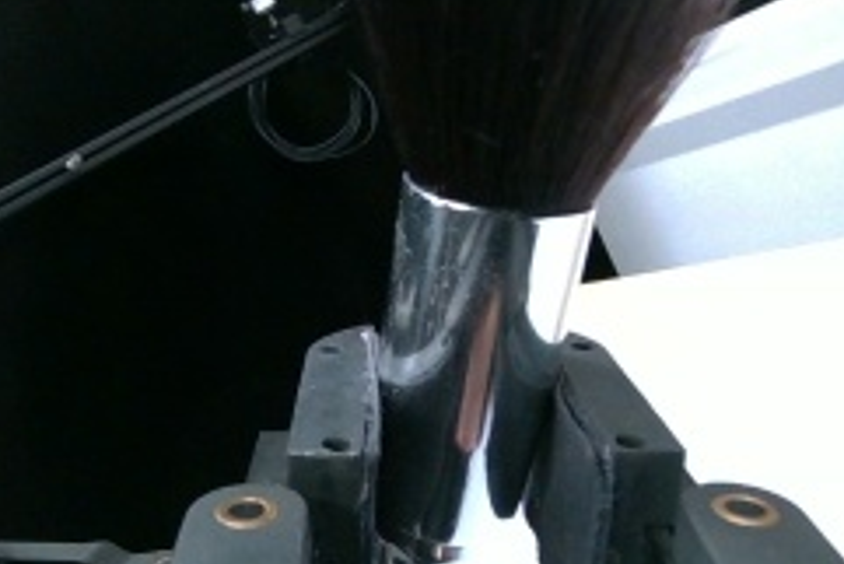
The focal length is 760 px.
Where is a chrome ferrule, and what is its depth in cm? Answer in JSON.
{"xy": [485, 267], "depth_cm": 7.8}
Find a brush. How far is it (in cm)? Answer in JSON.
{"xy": [537, 22], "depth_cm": 6.3}
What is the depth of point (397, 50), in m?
0.070
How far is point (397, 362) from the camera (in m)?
0.088
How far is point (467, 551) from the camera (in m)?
0.093
